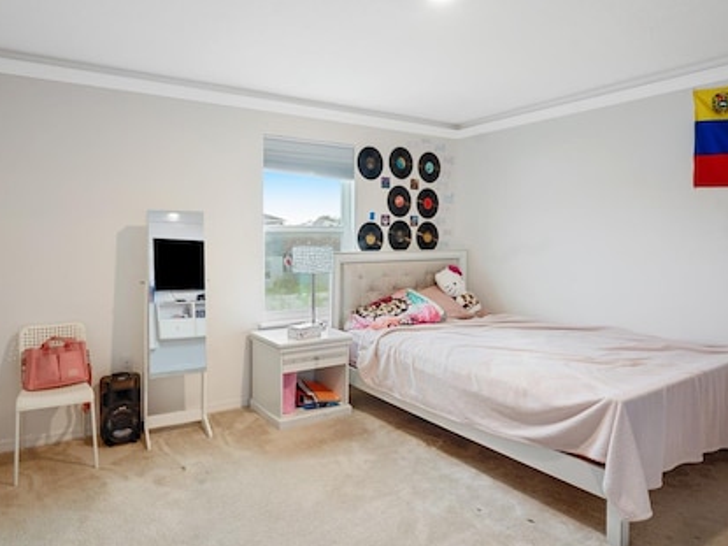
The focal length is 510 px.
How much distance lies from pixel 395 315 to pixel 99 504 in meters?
2.52

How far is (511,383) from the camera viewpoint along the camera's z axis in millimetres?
2873

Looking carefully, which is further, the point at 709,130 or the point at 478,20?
the point at 709,130

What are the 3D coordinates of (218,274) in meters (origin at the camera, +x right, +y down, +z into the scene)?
(-1.13, 0.01, 3.78)

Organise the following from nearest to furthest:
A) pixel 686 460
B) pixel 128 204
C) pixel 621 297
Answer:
pixel 686 460, pixel 128 204, pixel 621 297

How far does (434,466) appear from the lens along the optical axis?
3.18m

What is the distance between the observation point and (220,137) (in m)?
3.71

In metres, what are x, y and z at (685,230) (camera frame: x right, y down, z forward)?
(2.17, -0.30, 3.81)

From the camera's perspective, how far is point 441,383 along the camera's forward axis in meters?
3.27

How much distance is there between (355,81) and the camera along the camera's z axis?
12.1 ft

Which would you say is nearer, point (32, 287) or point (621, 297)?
point (32, 287)

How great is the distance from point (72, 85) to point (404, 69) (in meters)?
2.23

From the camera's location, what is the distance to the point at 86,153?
3.15 meters

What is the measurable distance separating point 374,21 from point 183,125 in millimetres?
1649

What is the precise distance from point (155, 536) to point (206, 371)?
1461 mm

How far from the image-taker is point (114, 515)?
94.4 inches

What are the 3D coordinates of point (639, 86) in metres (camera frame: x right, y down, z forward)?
(1.97, -1.36, 3.92)

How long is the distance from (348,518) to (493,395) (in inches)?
40.2

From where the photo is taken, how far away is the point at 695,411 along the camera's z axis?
9.30ft

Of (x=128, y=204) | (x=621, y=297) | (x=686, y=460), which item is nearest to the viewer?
(x=686, y=460)

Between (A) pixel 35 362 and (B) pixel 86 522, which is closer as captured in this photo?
(B) pixel 86 522

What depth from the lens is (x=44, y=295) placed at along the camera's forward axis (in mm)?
3059

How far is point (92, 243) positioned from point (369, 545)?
248 centimetres
